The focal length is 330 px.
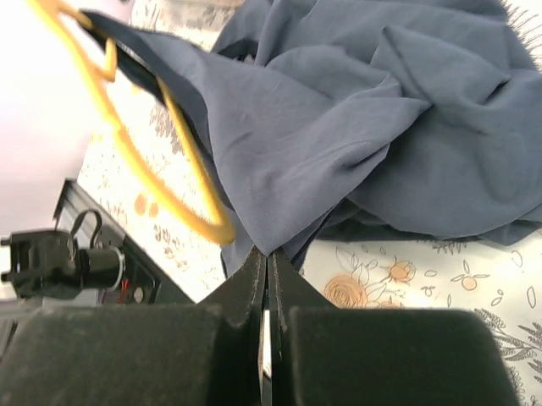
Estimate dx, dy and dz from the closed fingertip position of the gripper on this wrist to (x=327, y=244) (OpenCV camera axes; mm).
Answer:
(52, 15, 155)

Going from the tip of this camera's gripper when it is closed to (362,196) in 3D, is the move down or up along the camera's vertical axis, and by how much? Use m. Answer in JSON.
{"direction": "up", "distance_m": 0.026}

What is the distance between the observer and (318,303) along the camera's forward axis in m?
0.081

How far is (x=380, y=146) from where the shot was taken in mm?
172

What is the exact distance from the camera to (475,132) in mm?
185

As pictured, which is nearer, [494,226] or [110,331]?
[110,331]

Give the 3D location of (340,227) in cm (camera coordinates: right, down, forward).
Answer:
(6.1, 1.8, 29.6)

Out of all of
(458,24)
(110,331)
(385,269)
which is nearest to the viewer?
(110,331)

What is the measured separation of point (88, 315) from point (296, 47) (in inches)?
12.27

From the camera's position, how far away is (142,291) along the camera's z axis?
468 mm

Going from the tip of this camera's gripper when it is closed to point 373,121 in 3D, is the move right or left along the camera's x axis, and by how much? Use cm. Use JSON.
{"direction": "right", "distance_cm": 6.0}

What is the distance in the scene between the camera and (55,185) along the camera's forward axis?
0.689m

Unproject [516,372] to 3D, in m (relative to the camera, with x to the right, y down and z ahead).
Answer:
(0.155, 0.105, 0.209)

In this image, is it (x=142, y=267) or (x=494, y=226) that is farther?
(x=142, y=267)

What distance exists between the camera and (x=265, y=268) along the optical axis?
0.111 meters

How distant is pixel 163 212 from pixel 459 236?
38.2 centimetres

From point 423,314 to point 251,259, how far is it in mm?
88

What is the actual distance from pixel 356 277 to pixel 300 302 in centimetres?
21.5

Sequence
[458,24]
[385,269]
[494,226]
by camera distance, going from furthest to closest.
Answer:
[385,269] → [458,24] → [494,226]

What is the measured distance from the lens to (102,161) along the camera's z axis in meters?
0.622

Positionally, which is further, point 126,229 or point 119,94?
point 119,94

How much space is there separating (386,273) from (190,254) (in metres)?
0.249

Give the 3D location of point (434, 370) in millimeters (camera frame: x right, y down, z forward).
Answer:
(15, 15, 31)

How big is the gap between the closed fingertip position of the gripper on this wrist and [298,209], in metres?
0.025

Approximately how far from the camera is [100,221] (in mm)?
581

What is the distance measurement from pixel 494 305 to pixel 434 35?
0.614 ft

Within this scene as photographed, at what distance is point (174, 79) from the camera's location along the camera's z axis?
0.227 metres
